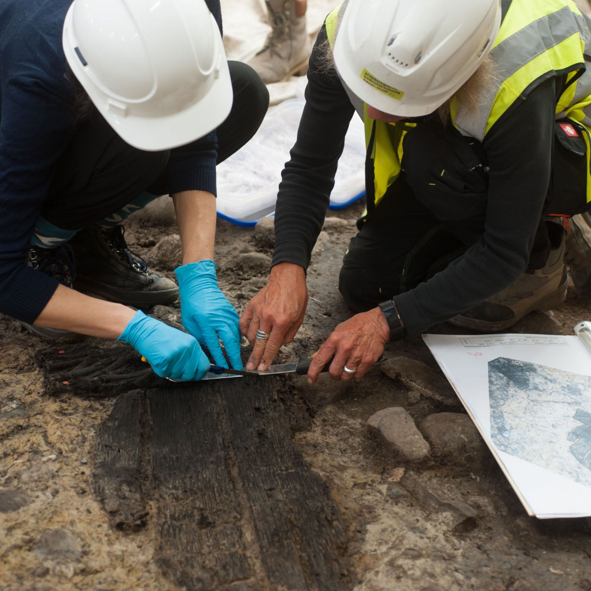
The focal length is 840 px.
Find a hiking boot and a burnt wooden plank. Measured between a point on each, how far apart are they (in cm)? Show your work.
Hiking boot: at (522, 296), depth ~ 141.2 cm
Burnt wooden plank: at (121, 463), depth ~ 113.3 cm
Difference across the image ~ 65.7 cm
Depth difference = 141.2 - 113.3 = 27.9 cm
Total distance = sqrt(difference across the image**2 + depth difference**2) = sqrt(65.7**2 + 27.9**2) = 71.4 cm
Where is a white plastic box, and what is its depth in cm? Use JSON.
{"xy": [270, 160], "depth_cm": 188.8}
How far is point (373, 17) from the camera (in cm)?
106.8
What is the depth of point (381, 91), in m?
1.11
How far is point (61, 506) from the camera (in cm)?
107.7
